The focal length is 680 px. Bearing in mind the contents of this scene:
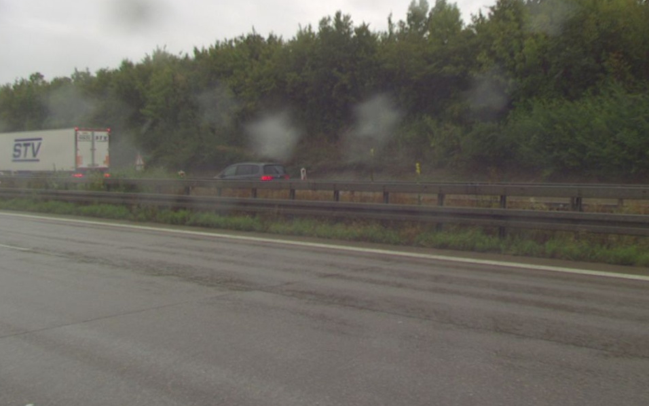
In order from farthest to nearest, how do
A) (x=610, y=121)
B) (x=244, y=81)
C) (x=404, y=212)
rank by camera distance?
(x=244, y=81), (x=610, y=121), (x=404, y=212)

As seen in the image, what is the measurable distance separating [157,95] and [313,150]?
18.9 meters

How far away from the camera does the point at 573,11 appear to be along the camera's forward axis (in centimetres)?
3677

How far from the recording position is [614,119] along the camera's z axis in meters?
33.4

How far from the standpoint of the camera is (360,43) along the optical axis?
161 feet

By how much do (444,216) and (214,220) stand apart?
6164mm

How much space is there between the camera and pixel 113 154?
45611 millimetres

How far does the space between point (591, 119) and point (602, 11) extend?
681 cm

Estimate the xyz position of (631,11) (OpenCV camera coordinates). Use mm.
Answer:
(16390, -9955, 35289)

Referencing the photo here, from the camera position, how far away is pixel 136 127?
67.2 m

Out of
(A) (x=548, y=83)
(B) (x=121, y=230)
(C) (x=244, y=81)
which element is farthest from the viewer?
(C) (x=244, y=81)

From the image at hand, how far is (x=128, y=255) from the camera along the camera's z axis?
1139 centimetres

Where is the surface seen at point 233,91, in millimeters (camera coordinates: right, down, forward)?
(-8392, -9912, 61723)

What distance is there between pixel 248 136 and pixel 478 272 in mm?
45045

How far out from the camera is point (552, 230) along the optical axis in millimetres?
11947

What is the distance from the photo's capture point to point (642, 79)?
36.9 meters

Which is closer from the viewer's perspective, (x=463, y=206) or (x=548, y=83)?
(x=463, y=206)

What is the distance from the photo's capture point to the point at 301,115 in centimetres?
5408

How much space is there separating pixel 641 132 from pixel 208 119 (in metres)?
38.0

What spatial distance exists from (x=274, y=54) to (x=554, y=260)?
52037 mm

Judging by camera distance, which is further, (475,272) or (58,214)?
(58,214)

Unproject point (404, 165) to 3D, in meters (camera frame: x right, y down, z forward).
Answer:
(5.10, -2.35, 43.28)

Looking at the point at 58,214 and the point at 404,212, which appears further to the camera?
the point at 58,214
